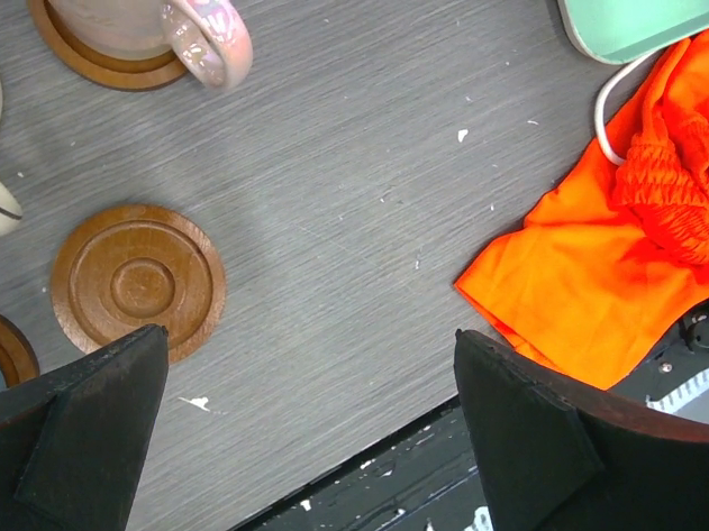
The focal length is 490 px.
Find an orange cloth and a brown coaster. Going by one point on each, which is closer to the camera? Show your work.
Orange cloth: pixel (656, 229), depth ≈ 39.3 cm
Brown coaster: pixel (137, 277), depth ≈ 31.7 cm
Compare the depths: 31.7 < 39.3
Closer: brown coaster
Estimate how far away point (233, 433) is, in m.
0.354
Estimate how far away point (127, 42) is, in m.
0.261
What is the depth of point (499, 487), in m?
0.111
